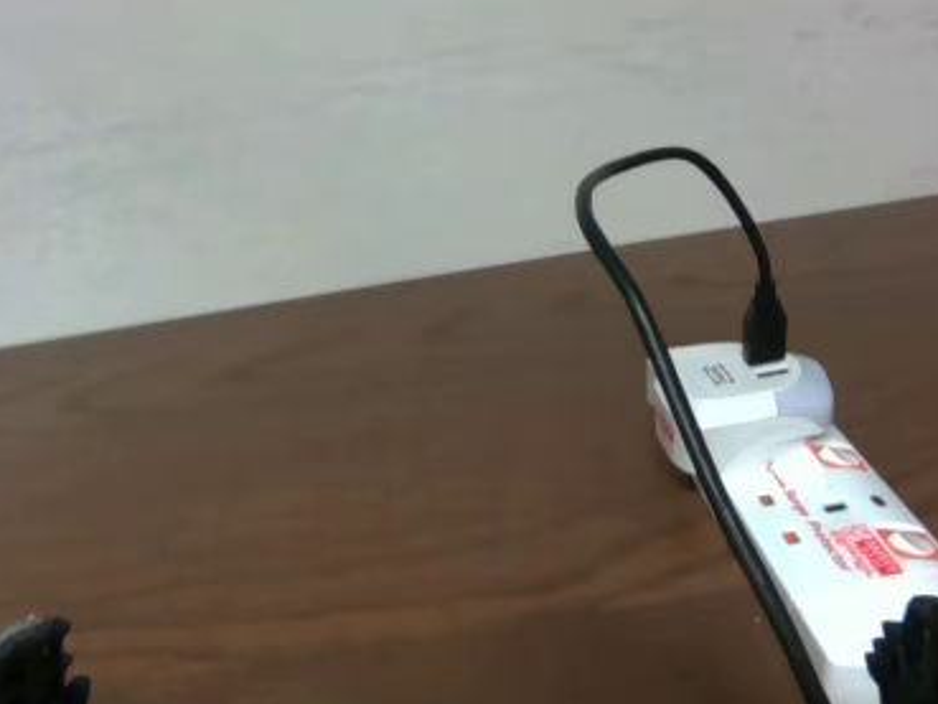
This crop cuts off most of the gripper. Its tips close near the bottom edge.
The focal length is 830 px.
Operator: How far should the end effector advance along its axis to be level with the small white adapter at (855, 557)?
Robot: Approx. 16.7 cm.
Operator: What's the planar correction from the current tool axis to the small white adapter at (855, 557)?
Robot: Right 14.0 cm, down 10.3 cm.
